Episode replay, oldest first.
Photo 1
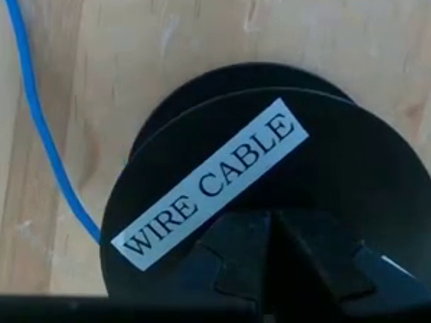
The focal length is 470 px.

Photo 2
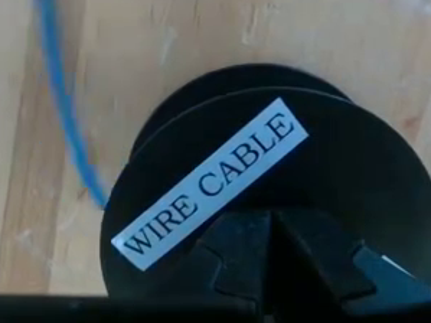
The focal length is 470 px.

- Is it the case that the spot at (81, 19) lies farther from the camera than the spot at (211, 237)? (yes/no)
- yes
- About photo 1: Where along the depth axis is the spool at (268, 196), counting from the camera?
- The range from the camera to the spool at (268, 196) is 93 mm.
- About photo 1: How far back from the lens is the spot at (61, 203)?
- The camera sees the spot at (61, 203) at a depth of 122 mm.
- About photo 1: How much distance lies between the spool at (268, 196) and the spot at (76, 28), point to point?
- The direct distance between the spool at (268, 196) and the spot at (76, 28) works out to 60 mm.
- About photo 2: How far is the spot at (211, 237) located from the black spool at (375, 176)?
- In the real scene, the spot at (211, 237) and the black spool at (375, 176) are separated by 37 mm, point to point.
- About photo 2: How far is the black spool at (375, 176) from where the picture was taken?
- The black spool at (375, 176) is at a depth of 93 mm.
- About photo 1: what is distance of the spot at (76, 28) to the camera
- The range from the camera to the spot at (76, 28) is 108 mm.
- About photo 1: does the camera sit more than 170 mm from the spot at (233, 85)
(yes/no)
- no
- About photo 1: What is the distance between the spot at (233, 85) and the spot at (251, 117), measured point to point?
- The estimated distance from the spot at (251, 117) to the spot at (233, 85) is 20 mm.
